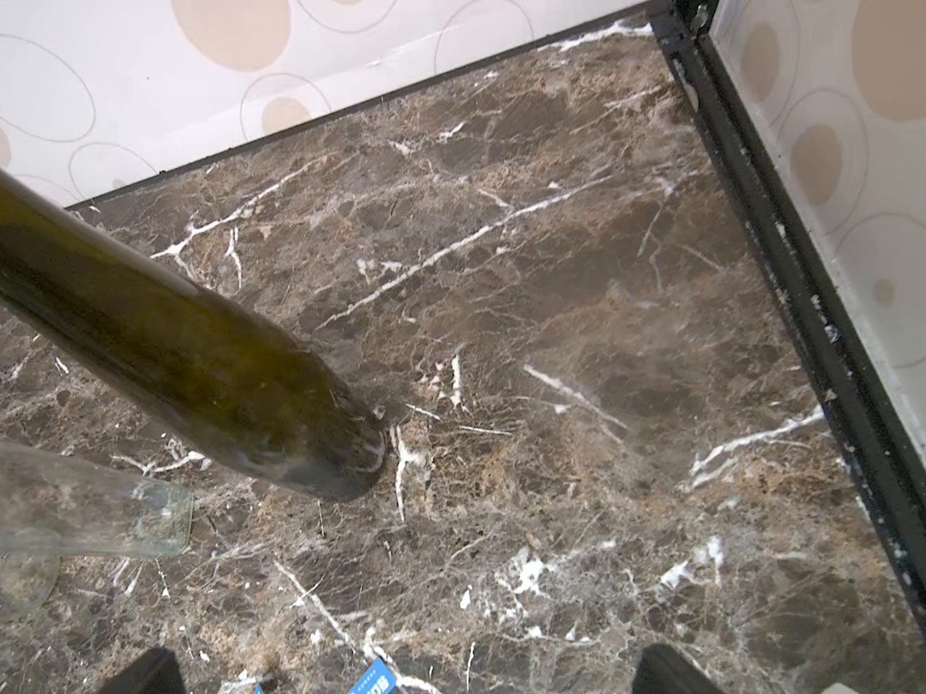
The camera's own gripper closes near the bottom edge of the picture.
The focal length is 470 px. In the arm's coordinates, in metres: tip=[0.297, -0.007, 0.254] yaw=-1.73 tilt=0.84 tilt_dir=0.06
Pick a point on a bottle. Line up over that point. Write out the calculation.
Bottle: pixel (211, 367)
Where the gripper would land: (496, 614)
Error right in the picture ≈ -0.091 m
Error up in the picture ≈ 0.091 m
Picture right, in the arm's axes = (cos(yaw), sin(yaw)) = (cos(-1.73), sin(-1.73)) = (-0.159, -0.987)
Picture up, in the arm's axes = (-sin(yaw), cos(yaw)) = (0.987, -0.159)
Move = error right × picture right + error up × picture up = -0.091 × (-0.159, -0.987) + 0.091 × (0.987, -0.159) = (0.104, 0.075) m
Goal = tip + move = (0.297, -0.007) + (0.104, 0.075) = (0.401, 0.068) m
Length of the move = √(0.104² + 0.075²) = 0.128 m
Lined up already (within 0.02 m)? 0.128 ≥ 0.02, so no
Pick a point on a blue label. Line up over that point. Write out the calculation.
Blue label: pixel (374, 684)
Where the gripper would land: (496, 614)
Error right in the picture ≈ -0.085 m
Error up in the picture ≈ -0.042 m
Picture right, in the arm's axes = (cos(yaw), sin(yaw)) = (cos(-1.73), sin(-1.73)) = (-0.159, -0.987)
Picture up, in the arm's axes = (-sin(yaw), cos(yaw)) = (0.987, -0.159)
Move = error right × picture right + error up × picture up = -0.085 × (-0.159, -0.987) + (-0.042) × (0.987, -0.159) = (-0.028, 0.091) m
Goal = tip + move = (0.297, -0.007) + (-0.028, 0.091) = (0.269, 0.084) m
Length of the move = √((-0.028)² + 0.091²) = 0.095 m
Lined up already (within 0.02 m)? 0.095 ≥ 0.02, so no
